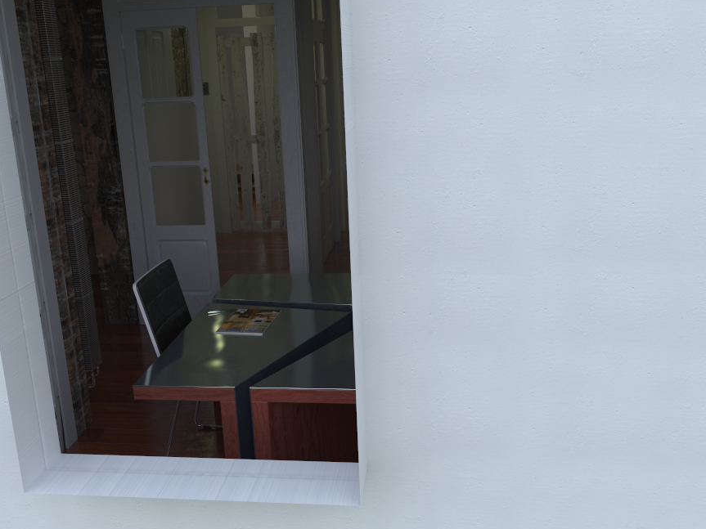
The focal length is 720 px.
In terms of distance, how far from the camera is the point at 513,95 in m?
1.79

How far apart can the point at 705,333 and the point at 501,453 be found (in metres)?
0.63

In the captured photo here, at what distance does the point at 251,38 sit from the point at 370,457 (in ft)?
20.1

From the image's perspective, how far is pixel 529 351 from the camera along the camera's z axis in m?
1.97

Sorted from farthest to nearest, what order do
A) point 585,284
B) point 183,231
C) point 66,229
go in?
point 183,231, point 66,229, point 585,284

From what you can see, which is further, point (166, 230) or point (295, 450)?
point (166, 230)

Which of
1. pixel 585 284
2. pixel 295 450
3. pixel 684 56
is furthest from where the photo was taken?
pixel 295 450

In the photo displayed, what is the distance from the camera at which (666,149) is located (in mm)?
1787

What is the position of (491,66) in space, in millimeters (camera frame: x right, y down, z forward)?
(341, -488, 1776)

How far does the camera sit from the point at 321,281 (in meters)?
3.91

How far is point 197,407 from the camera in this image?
3.71 m

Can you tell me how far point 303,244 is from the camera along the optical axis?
497 cm

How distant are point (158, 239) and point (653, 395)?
3.83 metres

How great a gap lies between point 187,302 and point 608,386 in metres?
3.72

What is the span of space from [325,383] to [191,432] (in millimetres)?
1330

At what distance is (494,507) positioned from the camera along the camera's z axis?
2.12 metres

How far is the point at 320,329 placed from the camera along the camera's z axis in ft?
10.6

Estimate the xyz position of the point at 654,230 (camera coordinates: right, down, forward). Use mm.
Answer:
(763, -87, 1845)

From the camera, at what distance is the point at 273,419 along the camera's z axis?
274 centimetres

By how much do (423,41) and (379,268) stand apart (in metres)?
0.60

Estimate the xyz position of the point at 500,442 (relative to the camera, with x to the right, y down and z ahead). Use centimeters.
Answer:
(41, 50, 206)

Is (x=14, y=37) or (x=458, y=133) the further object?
(x=14, y=37)

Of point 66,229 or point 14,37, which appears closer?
point 14,37
